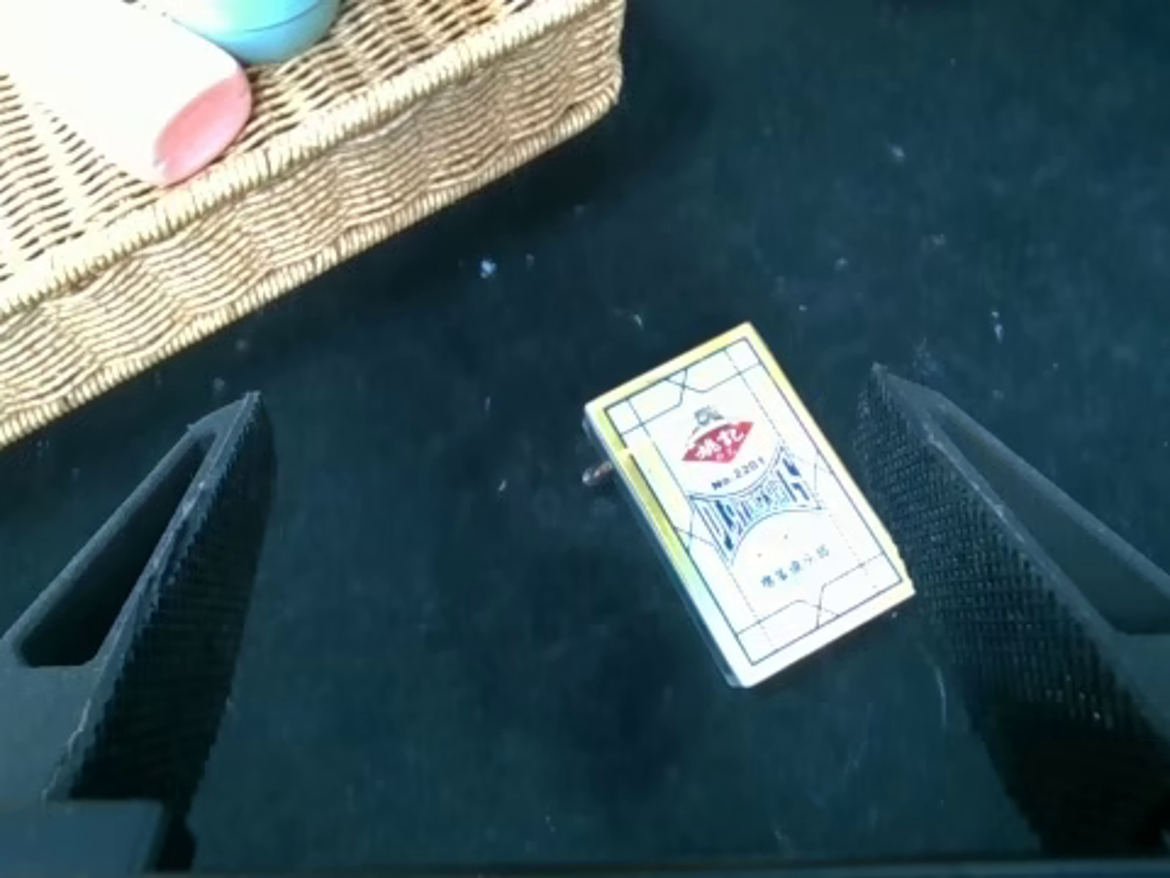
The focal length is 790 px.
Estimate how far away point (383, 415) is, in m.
0.27
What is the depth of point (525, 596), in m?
0.25
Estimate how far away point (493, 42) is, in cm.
22.9
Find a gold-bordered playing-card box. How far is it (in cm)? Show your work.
Location: (773, 540)
Opposite edges: (672, 362), (827, 641)
Apparent size = √((827 - 672)² + (641 - 362)²) = 319 px
Real size ≈ 9.5 cm
Depth = focal length · real size / apparent size = 790 · 9.5 / 319 = 23.5 cm
